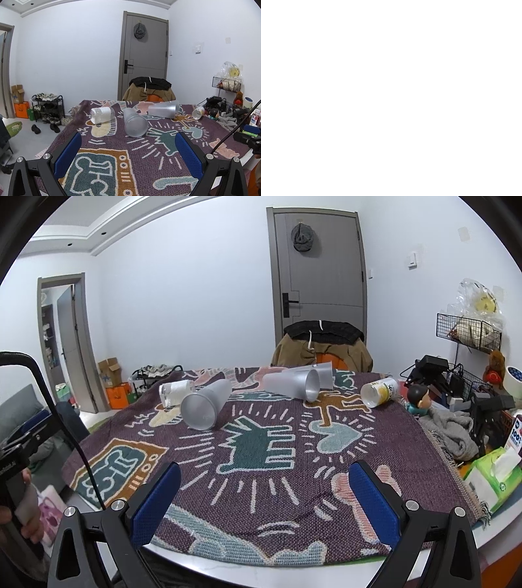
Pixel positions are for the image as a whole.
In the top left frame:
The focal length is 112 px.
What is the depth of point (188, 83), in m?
1.371
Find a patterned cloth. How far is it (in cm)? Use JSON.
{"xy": [145, 155], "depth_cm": 31.0}
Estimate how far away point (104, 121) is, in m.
0.494
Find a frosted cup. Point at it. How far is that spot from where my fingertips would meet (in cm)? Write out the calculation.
Where the fingertips would meet: at (127, 128), depth ≈ 13.1 cm
Frosted cup: at (135, 122), depth ≈ 39.3 cm
Ahead = object depth - fingertip depth = 39.3 - 13.1 = 26.2 cm
Right of the fingertips ≈ 2.8 cm
Down from the fingertips ≈ 4.9 cm
Total distance = √(ahead² + right² + down²) = √(26.2² + 2.8² + 4.9²) = 26.8 cm
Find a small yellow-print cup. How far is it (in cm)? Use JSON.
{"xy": [198, 112], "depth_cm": 56.0}
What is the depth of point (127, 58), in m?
1.832
